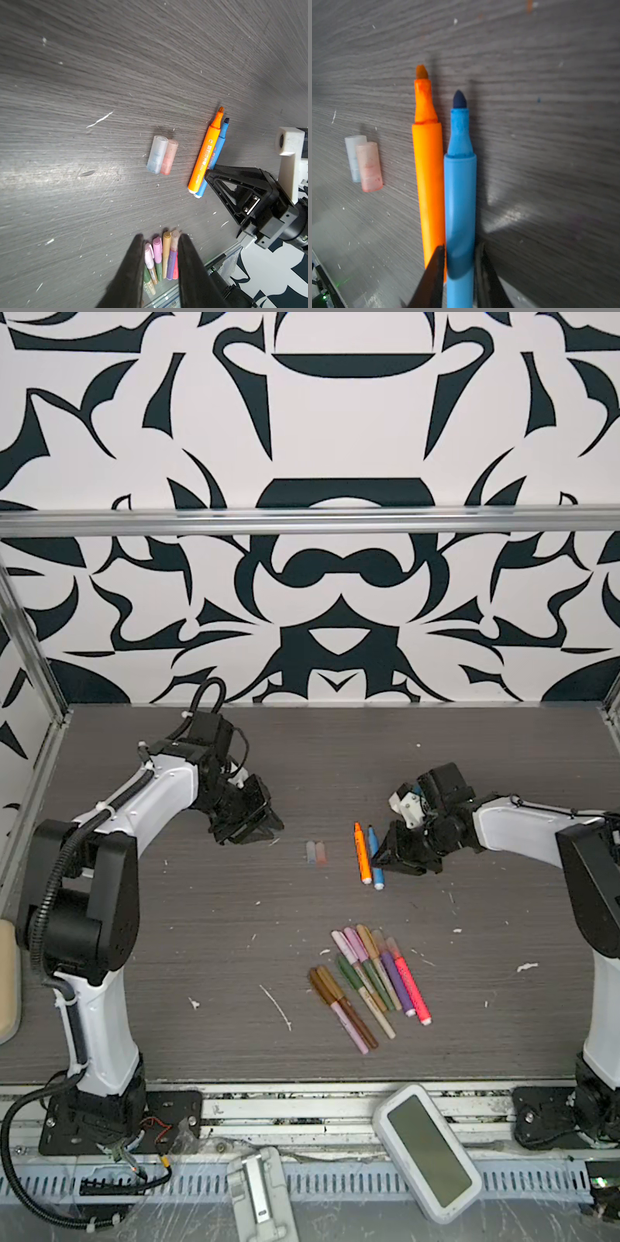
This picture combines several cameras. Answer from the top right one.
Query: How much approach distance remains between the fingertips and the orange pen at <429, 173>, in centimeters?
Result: 1.3 cm or so.
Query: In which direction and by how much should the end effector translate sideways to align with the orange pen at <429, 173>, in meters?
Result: My estimate is 0.015 m to the left.
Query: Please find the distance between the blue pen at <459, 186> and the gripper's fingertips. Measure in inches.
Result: It measures 1.6 in.
